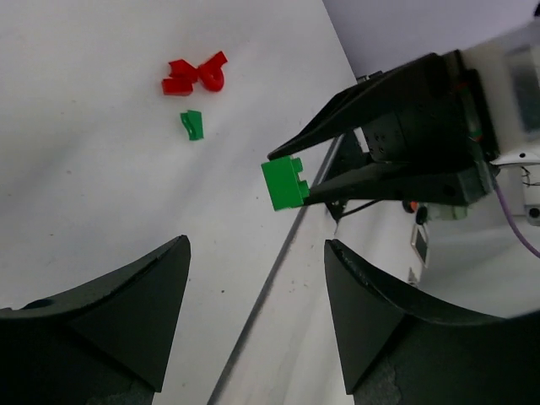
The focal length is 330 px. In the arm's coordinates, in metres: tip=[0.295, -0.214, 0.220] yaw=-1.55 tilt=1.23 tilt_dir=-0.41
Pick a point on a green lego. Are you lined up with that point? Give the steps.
Green lego: at (288, 190)
Spot straight below the gripper: (79, 246)
Gap right in the picture ~ 0.055 m
Gap up in the picture ~ 0.036 m
Picture right, in the arm's axes = (cos(yaw), sin(yaw)) = (cos(-1.55), sin(-1.55)) = (0.021, -1.000)
Picture up, in the arm's axes = (-sin(yaw), cos(yaw)) = (1.000, 0.021)
Move = gap right * picture right + gap up * picture up = 0.055 * (0.021, -1.000) + 0.036 * (1.000, 0.021) = (0.037, -0.054) m
Goal = tip + move = (0.295, -0.214) + (0.037, -0.054) = (0.332, -0.268) m
Length of the move = sqrt(0.037**2 + (-0.054)**2) = 0.065 m
Lined up (within 0.02 m)? 0.065 >= 0.02, so no
